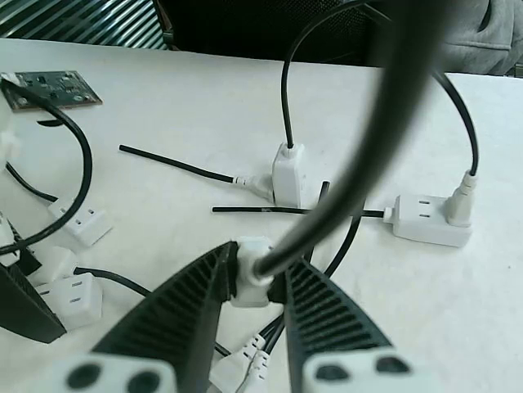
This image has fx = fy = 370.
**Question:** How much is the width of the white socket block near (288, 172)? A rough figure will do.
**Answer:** Around 2 cm, I'd say.

